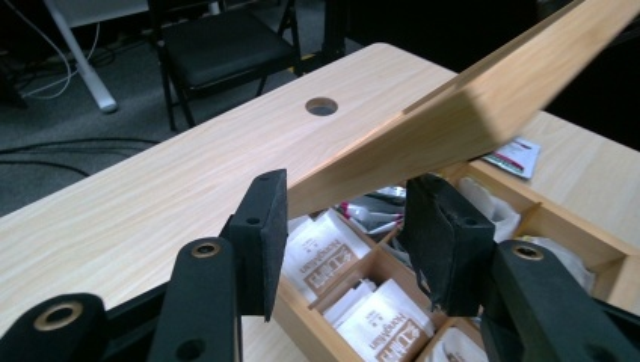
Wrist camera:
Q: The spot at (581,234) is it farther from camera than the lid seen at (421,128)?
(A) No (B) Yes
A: (B) Yes
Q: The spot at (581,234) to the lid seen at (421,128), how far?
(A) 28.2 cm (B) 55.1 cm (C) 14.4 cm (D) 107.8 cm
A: (A) 28.2 cm
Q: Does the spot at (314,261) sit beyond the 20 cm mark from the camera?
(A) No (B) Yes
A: (B) Yes
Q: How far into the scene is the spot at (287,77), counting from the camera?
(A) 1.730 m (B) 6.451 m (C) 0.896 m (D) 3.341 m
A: (A) 1.730 m
